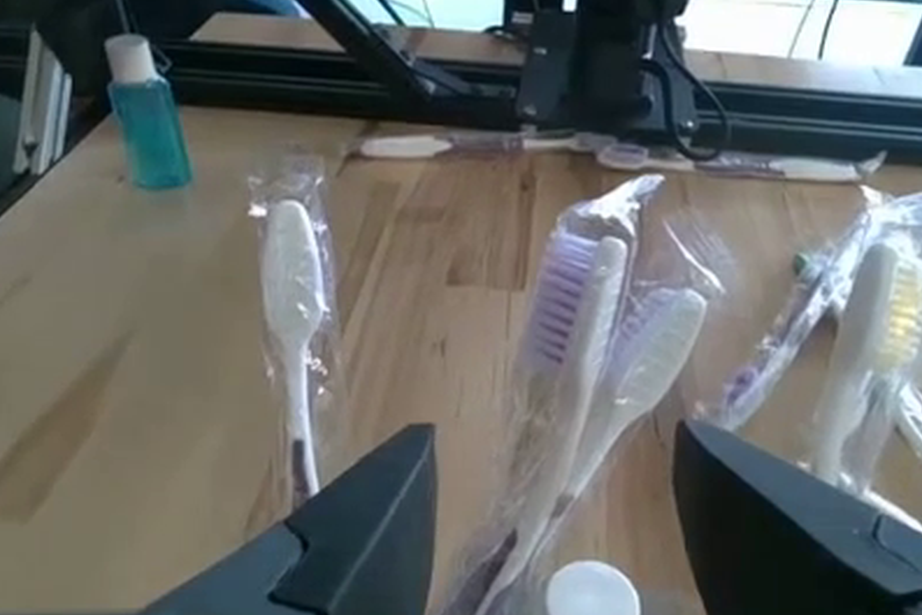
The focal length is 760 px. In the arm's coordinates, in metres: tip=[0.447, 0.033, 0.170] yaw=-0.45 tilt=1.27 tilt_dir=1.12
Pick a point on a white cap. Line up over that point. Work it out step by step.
White cap: at (586, 613)
Where the gripper would land: below the picture
Offset right in the picture ≈ 0.011 m
Offset up in the picture ≈ 0.020 m
Picture right, in the arm's axes = (cos(yaw), sin(yaw)) = (cos(-0.45), sin(-0.45)) = (0.900, -0.435)
Picture up, in the arm's axes = (-sin(yaw), cos(yaw)) = (0.435, 0.900)
Move = offset right * picture right + offset up * picture up = 0.011 * (0.900, -0.435) + 0.020 * (0.435, 0.900) = (0.019, 0.013) m
New position = tip + move = (0.447, 0.033) + (0.019, 0.013) = (0.466, 0.046) m
Distance to move = sqrt(0.019^2 + 0.013^2) = 0.023 m
Already lined up (within 0.02 m)? 0.023 >= 0.02, so no
